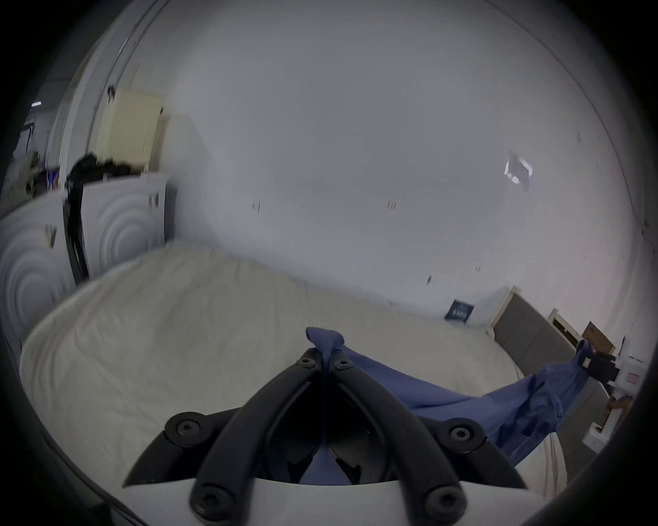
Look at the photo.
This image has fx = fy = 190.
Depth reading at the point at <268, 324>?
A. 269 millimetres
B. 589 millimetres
B
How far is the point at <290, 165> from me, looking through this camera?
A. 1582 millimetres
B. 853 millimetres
B
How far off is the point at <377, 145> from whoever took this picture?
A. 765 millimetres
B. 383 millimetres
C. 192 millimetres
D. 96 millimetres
A
